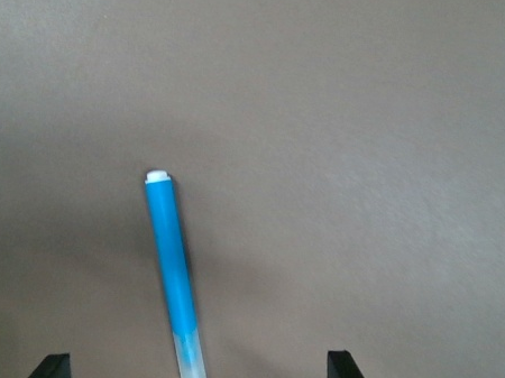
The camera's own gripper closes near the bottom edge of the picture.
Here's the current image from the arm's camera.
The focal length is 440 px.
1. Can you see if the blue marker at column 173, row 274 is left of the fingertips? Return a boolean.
True
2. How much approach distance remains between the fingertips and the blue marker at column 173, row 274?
Around 9.6 centimetres to go.
